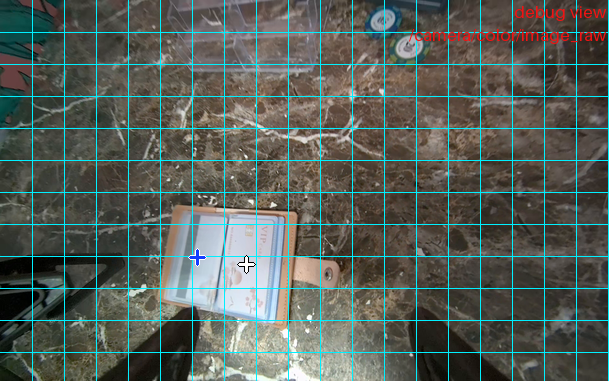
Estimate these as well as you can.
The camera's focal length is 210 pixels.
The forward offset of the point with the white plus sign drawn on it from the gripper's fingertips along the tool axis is 0.107 meters.
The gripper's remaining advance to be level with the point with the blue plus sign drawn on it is 0.126 meters.
